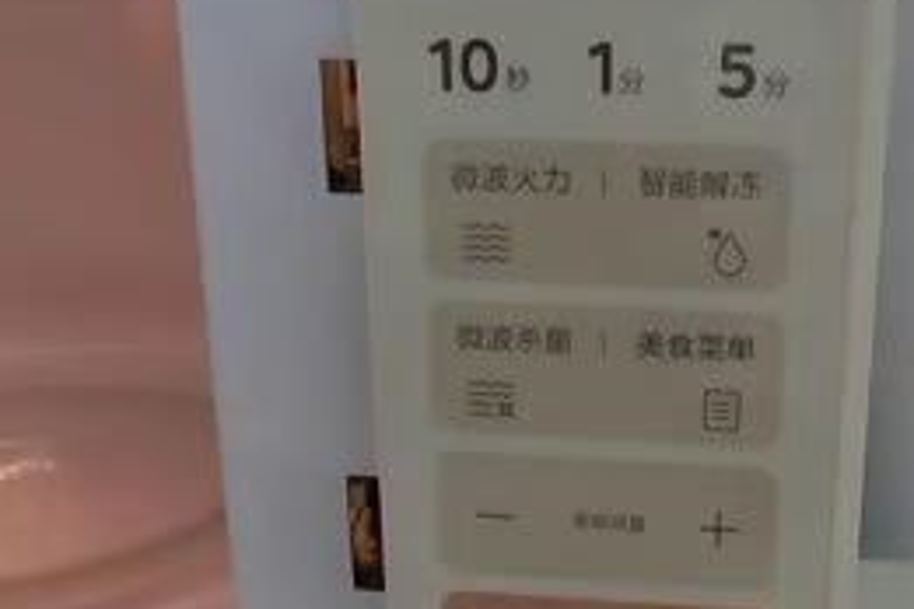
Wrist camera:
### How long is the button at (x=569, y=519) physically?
approximately 5.8 centimeters

